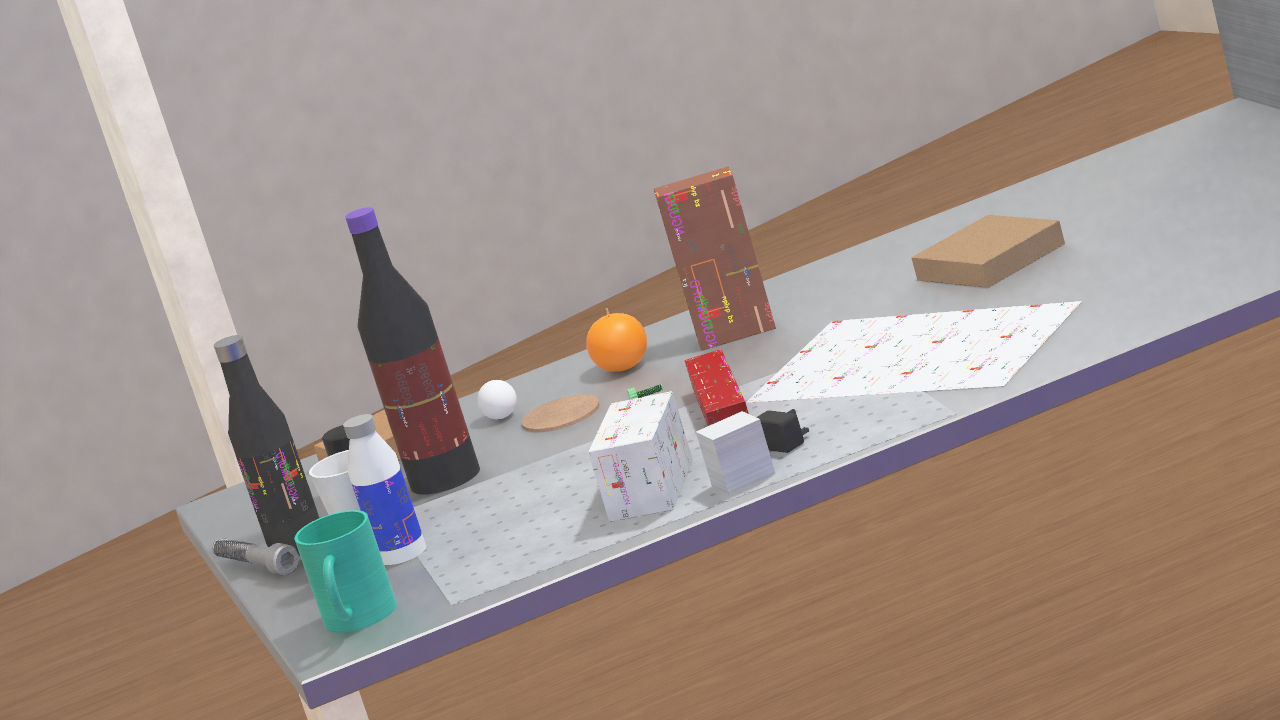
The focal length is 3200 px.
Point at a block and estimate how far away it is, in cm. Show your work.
Position in the image: (735, 452)
Edges: (725, 419), (745, 486)
Size in the image = sqrt((745 - 725)**2 + (486 - 419)**2) = 70 px
Real size ~ 6.8 cm
Depth = focal length * real size / size in the image = 3200 * 6.8 / 70 = 310.9 cm
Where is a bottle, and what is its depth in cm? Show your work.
Position in the image: (264, 449)
Edges: (236, 455), (291, 436)
Size in the image = sqrt((291 - 236)**2 + (455 - 436)**2) = 58 px
Real size ~ 5.8 cm
Depth = focal length * real size / size in the image = 3200 * 5.8 / 58 = 320.0 cm
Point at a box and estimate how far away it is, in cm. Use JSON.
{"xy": [640, 456], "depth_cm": 306.8}
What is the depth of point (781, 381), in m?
3.34
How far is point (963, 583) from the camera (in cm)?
498.2
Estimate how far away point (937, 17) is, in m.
7.25
